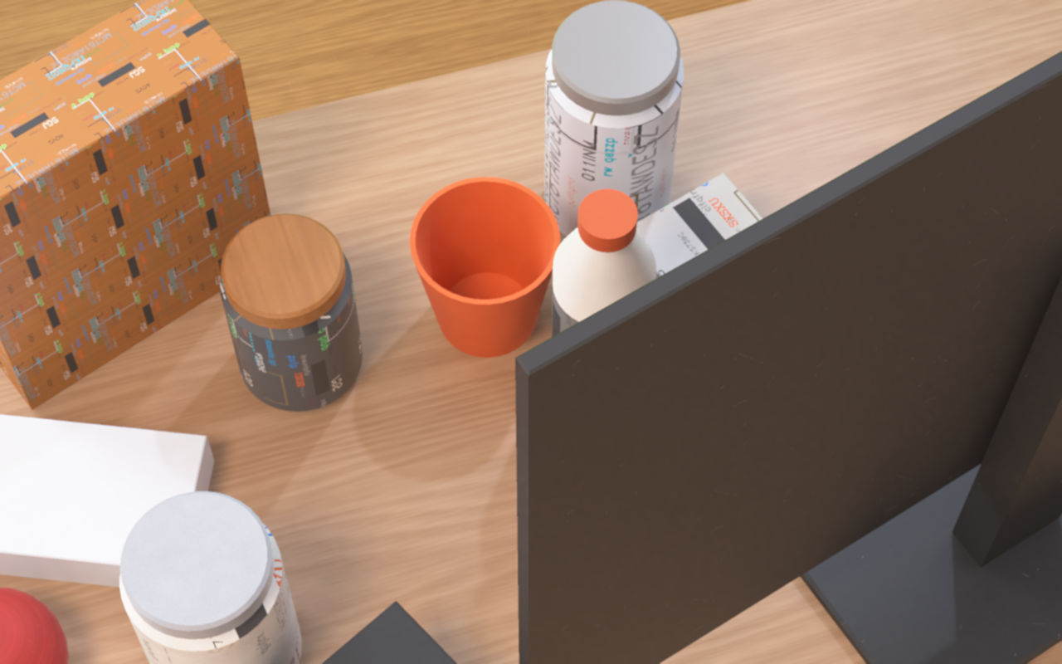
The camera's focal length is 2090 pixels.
Work out how far the jar at (291, 312) is from point (1005, 51).
A) 0.28 m B) 0.50 m

B)

How far from the camera would you say the cup at (485, 261) is?
A) 0.34 m B) 0.80 m C) 1.22 m D) 0.52 m

C)

Estimate the true distance between the cup at (485, 261) and point (211, 294).
A) 0.08 m B) 0.34 m C) 0.16 m

C)

Does point (269, 104) appear closer to the camera than the jar at (291, 312) in this picture?
A) No B) Yes

A)

How far into the scene is point (935, 559), counting from the camera?
A) 1.13 m B) 0.75 m

A)

What's the length of the vector from point (271, 175) to point (153, 303)?
A) 0.13 m B) 0.27 m C) 0.06 m D) 0.57 m

A)

How far does point (211, 294) lie from the point of view of this shot?
A) 0.70 m B) 1.22 m

B)

